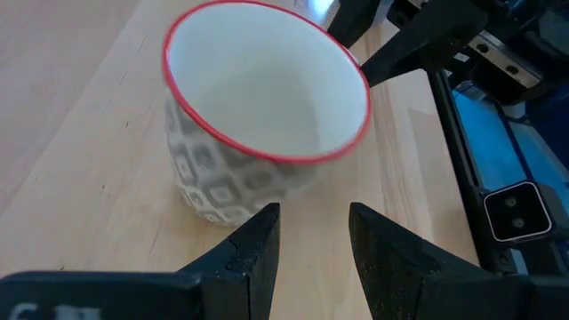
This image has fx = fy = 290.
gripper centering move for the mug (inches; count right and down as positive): (-0.8, -1.2)
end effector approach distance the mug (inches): 2.6
